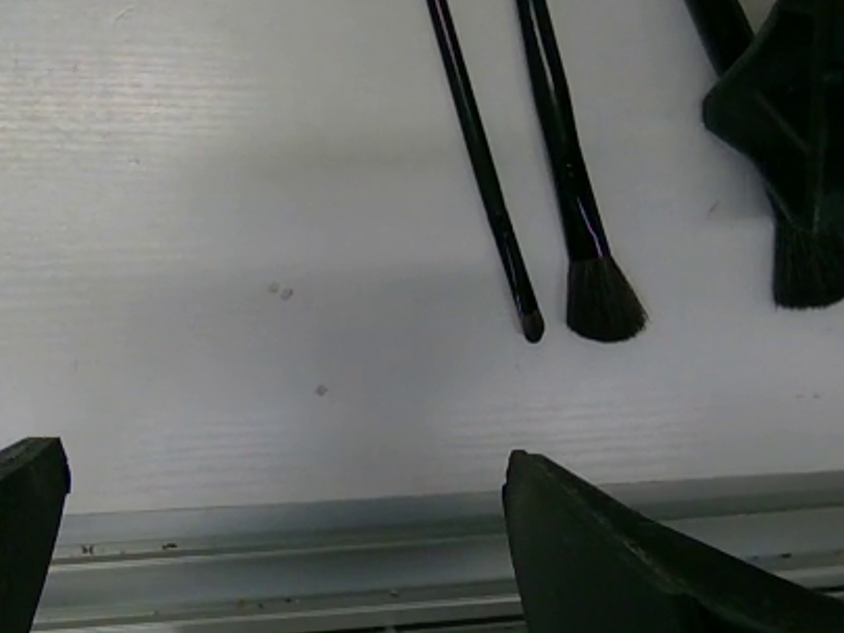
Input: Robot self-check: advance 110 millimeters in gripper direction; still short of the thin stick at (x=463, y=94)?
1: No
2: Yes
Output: 2
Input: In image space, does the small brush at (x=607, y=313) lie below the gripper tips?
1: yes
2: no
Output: 2
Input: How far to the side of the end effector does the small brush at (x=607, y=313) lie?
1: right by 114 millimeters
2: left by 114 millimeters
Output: 1
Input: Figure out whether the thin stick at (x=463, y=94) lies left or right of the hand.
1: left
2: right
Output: 2
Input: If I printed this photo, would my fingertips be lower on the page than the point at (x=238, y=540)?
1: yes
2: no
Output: 2
